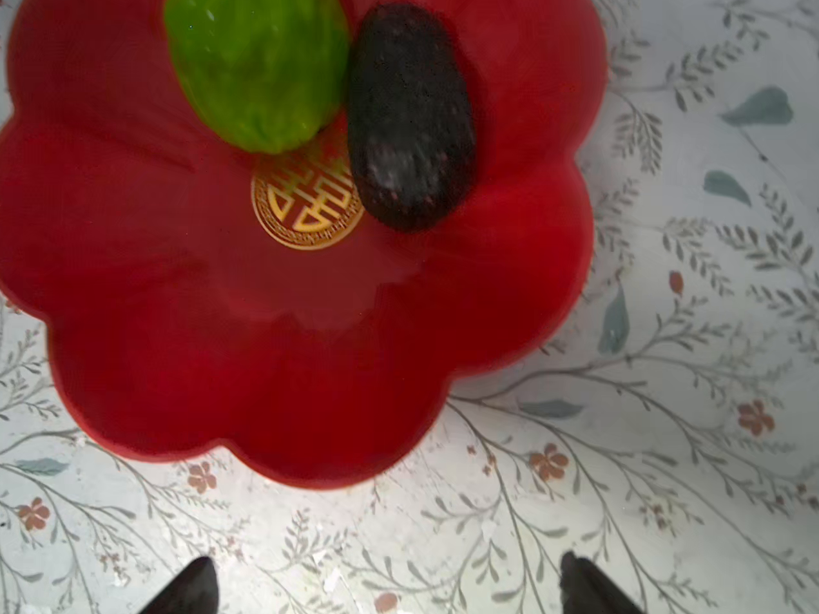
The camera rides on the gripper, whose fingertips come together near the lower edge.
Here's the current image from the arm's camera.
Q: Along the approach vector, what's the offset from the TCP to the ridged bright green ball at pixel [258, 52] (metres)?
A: 0.130 m
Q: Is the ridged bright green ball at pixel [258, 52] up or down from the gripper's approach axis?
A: up
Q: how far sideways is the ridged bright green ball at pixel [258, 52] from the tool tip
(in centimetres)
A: 4.8 cm left
